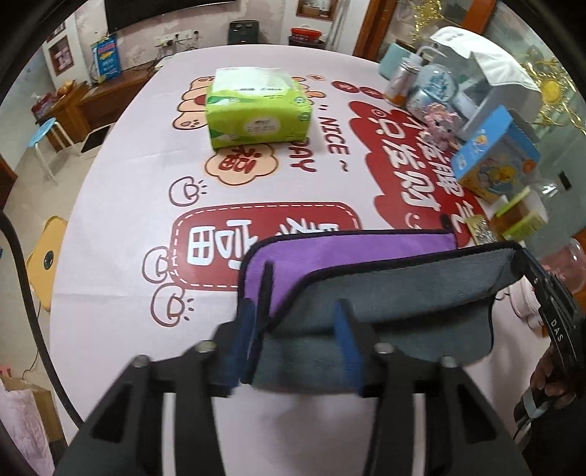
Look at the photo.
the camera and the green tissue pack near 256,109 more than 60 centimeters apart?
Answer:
No.
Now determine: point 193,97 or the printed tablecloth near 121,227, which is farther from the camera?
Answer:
Point 193,97.
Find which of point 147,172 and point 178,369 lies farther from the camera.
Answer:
Point 147,172.
